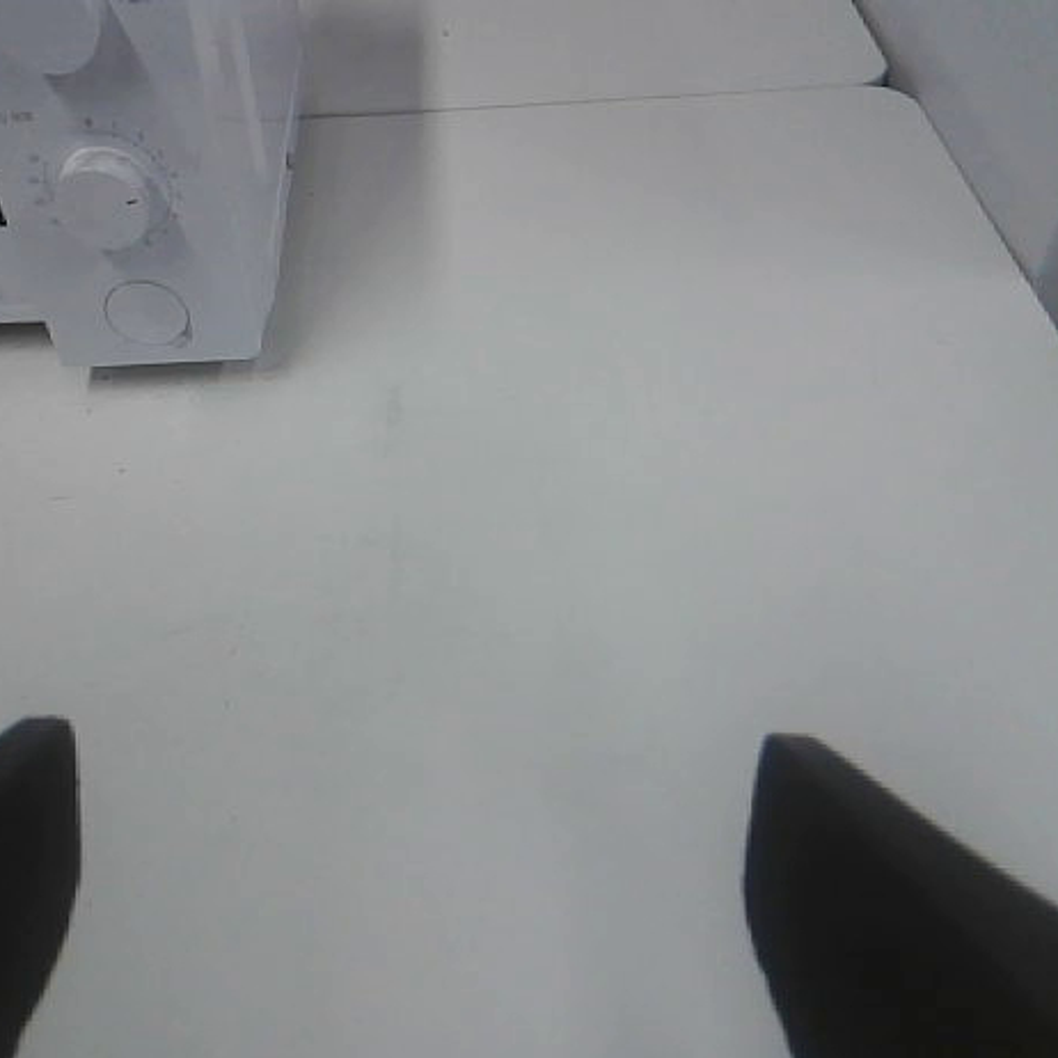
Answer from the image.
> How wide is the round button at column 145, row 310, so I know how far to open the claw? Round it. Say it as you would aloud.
three centimetres
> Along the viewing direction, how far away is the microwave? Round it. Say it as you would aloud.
forty-three centimetres
